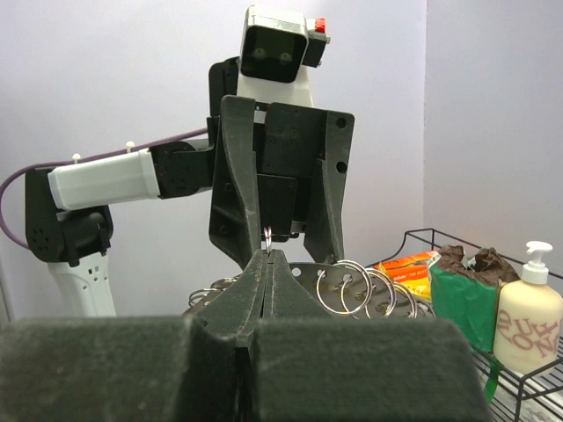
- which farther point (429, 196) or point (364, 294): Point (429, 196).
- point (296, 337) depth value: 3.3 centimetres.
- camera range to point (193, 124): 76.2 centimetres.
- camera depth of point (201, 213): 81.8 centimetres.
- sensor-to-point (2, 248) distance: 72.8 centimetres.
